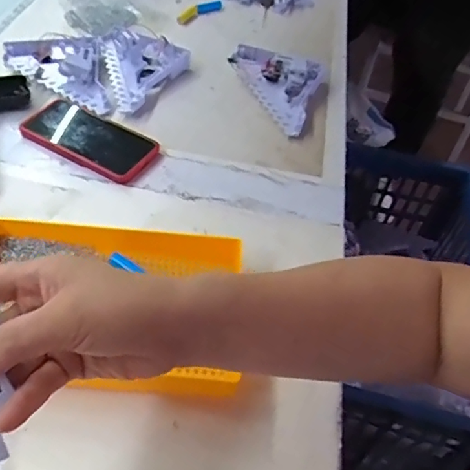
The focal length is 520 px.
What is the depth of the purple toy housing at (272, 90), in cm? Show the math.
Edge pixels: (228, 58), (314, 94)
True size across the line of sight ≈ 13.2 cm
Apparent size = √((314 − 228)² + (94 − 58)²) = 93 px
Depth = focal length × true size / apparent size = 520 × 13.2 / 93 = 73.8 cm
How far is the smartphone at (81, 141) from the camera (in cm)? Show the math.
Edge pixels: (33, 114), (146, 167)
True size across the line of sight ≈ 15.6 cm
Apparent size = √((146 − 33)² + (167 − 114)²) = 125 px
Depth = focal length × true size / apparent size = 520 × 15.6 / 125 = 64.9 cm
